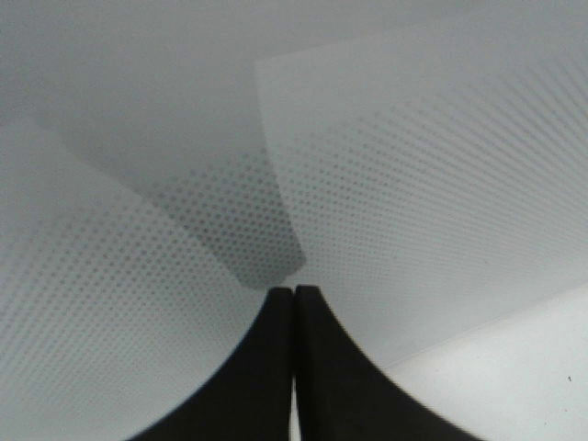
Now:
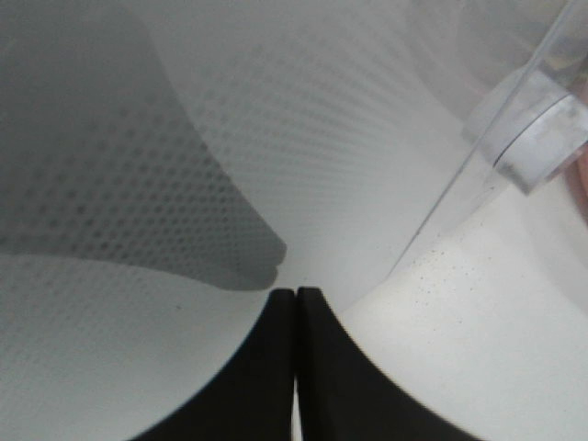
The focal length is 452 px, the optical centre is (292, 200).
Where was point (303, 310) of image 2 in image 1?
on the gripper
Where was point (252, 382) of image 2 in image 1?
on the gripper
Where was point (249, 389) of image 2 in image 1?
on the gripper
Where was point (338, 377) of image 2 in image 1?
on the gripper
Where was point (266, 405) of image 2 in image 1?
on the gripper
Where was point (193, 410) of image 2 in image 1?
on the gripper
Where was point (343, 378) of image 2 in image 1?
on the gripper
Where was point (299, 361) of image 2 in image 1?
on the gripper
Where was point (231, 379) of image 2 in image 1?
on the gripper
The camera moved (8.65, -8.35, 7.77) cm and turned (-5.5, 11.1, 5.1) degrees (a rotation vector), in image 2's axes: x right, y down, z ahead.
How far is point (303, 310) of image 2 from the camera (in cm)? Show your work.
Same point in image 1: it moves with the camera, so can't triangulate
Estimated depth ≈ 10.2 cm
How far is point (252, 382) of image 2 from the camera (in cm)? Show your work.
Same point in image 1: it moves with the camera, so can't triangulate
Estimated depth ≈ 7.4 cm
